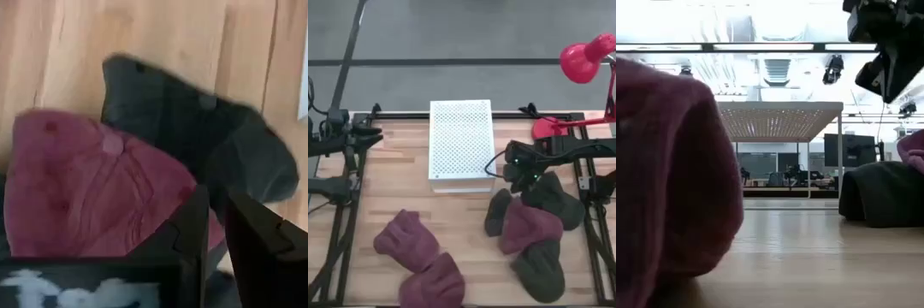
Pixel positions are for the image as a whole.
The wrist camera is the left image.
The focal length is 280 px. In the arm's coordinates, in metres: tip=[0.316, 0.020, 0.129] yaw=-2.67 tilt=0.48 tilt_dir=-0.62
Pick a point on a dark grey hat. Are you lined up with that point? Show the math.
Dark grey hat: pixel (179, 111)
Spot straight below the gripper: (242, 182)
Offset right in the image ≈ -0.047 m
Offset up in the image ≈ 0.057 m
Image right, in the arm's axes = (cos(yaw), sin(yaw)) = (cos(-2.67), sin(-2.67)) = (-0.891, -0.454)
Image up, in the arm's axes = (-sin(yaw), cos(yaw)) = (0.454, -0.891)
Move = offset right × image right + offset up × image up = -0.047 × (-0.891, -0.454) + 0.057 × (0.454, -0.891) = (0.068, -0.029) m
New position = tip + move = (0.316, 0.020) + (0.068, -0.029) = (0.384, -0.009) m
Length of the move = √(0.068² + (-0.029)²) = 0.074 m
Lined up (within 0.02 m)? 0.074 ≥ 0.02, so no
